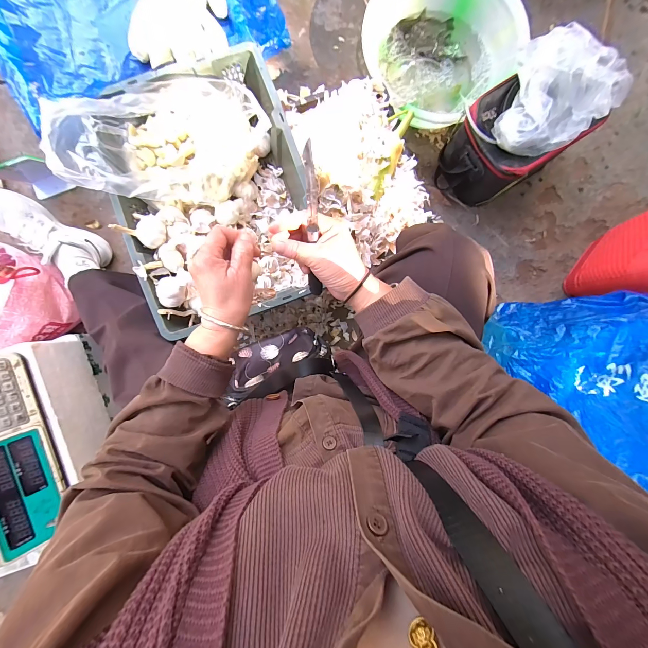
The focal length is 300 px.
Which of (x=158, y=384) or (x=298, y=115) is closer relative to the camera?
(x=158, y=384)

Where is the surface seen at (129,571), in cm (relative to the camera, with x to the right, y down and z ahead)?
(-11.9, 15.3, 18.2)

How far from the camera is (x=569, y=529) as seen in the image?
6.49 inches

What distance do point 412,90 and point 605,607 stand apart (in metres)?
0.994

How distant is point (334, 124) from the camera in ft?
2.156

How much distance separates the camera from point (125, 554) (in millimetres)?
187

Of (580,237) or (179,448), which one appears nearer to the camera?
(179,448)

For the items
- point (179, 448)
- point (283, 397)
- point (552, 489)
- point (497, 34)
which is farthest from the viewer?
point (497, 34)

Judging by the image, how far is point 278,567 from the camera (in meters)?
0.163

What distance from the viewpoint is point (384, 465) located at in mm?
203

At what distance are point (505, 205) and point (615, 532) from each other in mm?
880

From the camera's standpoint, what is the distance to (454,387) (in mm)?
299

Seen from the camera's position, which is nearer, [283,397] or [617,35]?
[283,397]

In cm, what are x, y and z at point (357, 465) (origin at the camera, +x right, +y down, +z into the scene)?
(2.3, 9.8, 20.5)

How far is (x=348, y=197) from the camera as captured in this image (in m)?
0.639

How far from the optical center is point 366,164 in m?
0.665

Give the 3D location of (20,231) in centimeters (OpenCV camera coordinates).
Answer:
(-66.9, -20.3, 65.3)

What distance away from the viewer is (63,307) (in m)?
0.708

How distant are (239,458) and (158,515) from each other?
7.7cm

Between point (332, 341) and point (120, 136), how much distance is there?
2.079ft

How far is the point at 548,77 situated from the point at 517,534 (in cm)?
84.7

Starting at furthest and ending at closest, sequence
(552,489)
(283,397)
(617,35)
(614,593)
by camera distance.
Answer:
1. (617,35)
2. (283,397)
3. (552,489)
4. (614,593)

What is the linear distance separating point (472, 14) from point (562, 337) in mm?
870
